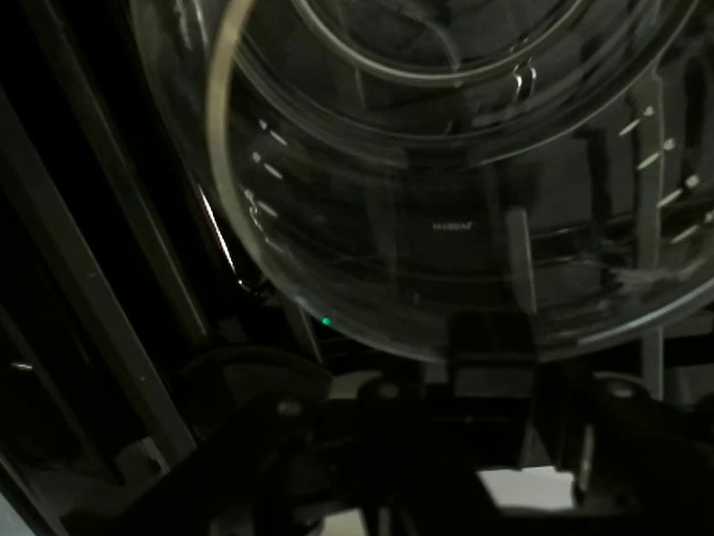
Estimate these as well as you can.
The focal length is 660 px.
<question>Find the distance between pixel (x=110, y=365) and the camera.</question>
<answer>0.34 m</answer>
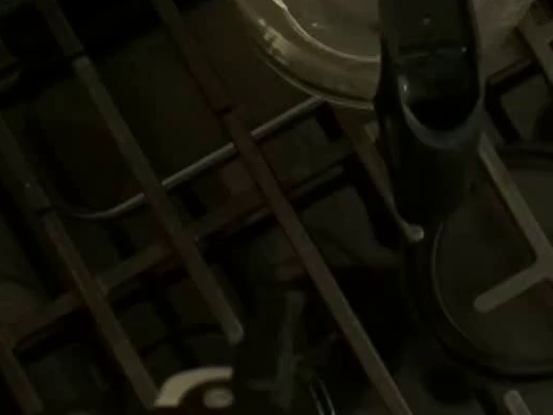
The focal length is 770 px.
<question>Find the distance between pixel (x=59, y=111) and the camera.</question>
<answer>0.42 m</answer>
